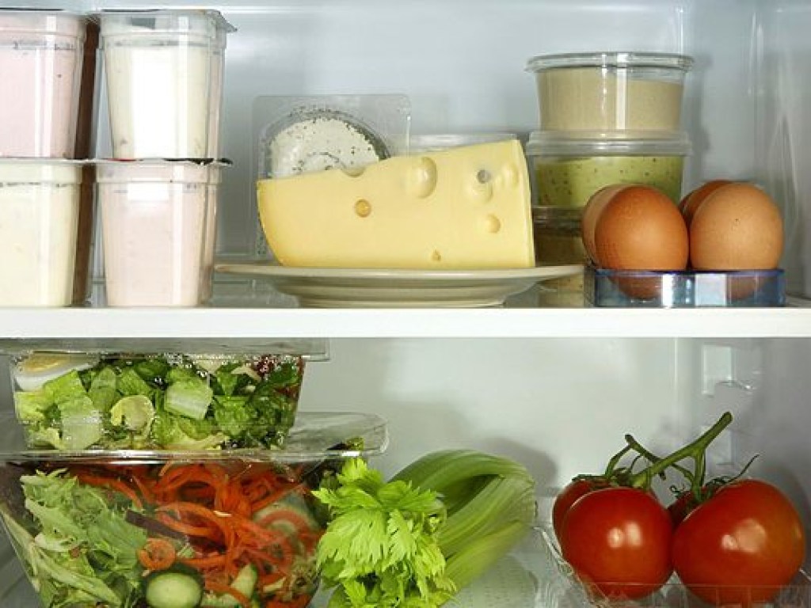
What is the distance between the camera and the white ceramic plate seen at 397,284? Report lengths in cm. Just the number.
111.7
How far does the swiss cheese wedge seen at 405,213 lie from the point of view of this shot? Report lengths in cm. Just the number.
114.2
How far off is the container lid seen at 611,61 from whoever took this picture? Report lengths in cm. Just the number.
119.7
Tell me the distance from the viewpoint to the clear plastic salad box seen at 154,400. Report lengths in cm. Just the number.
114.2
